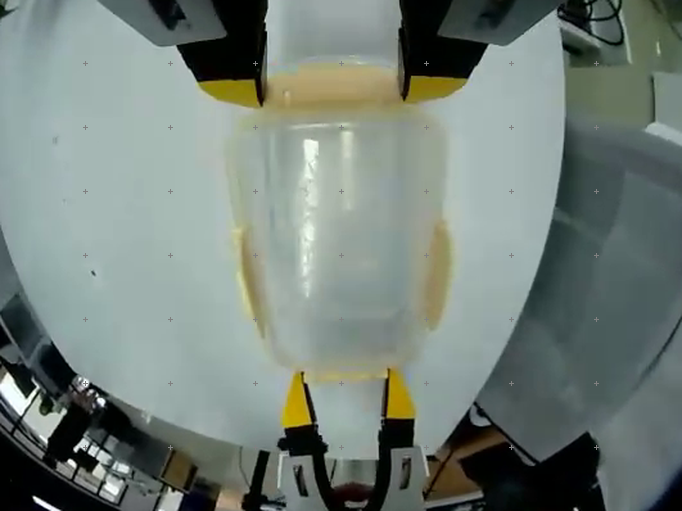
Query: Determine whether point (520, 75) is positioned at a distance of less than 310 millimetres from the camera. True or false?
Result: True
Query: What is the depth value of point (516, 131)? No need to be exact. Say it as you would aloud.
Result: One hundred seventy-eight millimetres
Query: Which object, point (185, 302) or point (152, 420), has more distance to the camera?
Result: Point (152, 420)
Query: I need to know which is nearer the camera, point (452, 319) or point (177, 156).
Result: Point (177, 156)
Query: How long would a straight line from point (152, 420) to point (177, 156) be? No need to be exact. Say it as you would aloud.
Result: Four thousand forty-four millimetres
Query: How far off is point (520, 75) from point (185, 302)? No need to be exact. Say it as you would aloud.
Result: Four hundred twenty-three millimetres
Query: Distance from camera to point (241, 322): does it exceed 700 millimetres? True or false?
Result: False
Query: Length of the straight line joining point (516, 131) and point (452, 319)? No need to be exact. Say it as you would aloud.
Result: Two hundred two millimetres
